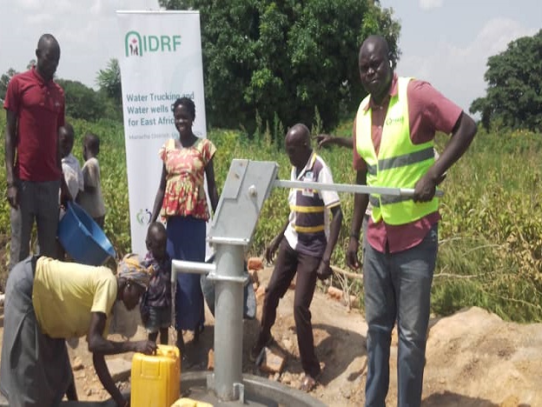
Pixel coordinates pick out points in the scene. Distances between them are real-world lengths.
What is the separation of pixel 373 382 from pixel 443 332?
1.16m

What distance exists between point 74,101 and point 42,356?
3553 centimetres

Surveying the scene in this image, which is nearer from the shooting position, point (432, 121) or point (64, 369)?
point (432, 121)

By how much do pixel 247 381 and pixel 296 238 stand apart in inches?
36.3

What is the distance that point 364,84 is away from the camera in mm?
2964

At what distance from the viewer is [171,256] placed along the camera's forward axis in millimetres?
4265

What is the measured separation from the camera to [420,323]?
2975mm

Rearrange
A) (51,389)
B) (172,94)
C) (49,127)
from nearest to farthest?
(51,389) < (49,127) < (172,94)

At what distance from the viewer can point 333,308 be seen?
5023 millimetres

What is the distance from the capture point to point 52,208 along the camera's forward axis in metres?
4.16

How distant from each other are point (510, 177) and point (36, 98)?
4248mm

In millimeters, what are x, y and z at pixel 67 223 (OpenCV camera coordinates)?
(-1207, 121, 3831)

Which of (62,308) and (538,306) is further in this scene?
(538,306)

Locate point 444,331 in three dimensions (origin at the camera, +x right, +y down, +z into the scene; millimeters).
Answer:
(1120, 828, 4248)

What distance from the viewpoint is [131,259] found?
314 centimetres

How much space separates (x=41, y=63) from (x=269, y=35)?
1298 centimetres

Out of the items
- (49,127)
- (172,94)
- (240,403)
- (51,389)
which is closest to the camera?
(240,403)

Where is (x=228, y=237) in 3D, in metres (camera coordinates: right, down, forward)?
(-0.17, 0.13, 2.50)

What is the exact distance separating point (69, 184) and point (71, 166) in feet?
0.50

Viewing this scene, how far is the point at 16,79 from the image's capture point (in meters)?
3.99

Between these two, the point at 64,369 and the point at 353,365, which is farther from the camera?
the point at 353,365

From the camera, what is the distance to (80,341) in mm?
4678

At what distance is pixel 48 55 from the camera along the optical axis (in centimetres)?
403
